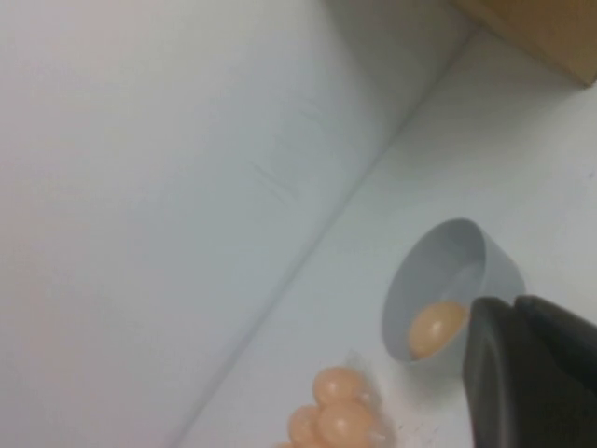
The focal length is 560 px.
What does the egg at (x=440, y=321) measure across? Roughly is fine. The egg at (x=440, y=321) has a width of 3 cm.
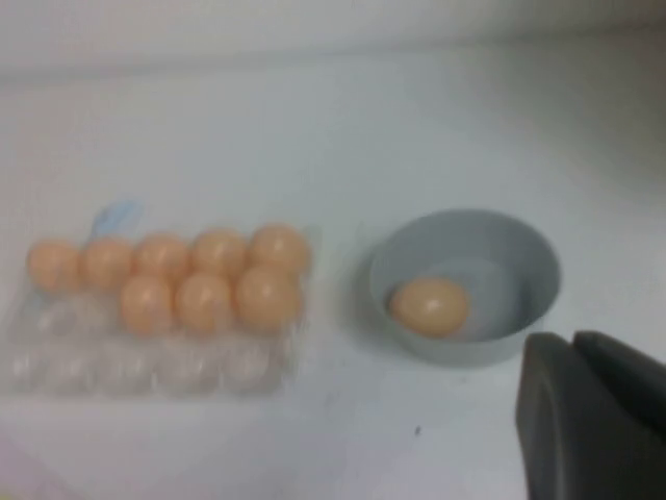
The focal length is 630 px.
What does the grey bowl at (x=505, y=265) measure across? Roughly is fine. The grey bowl at (x=505, y=265) has a width of 12 cm.
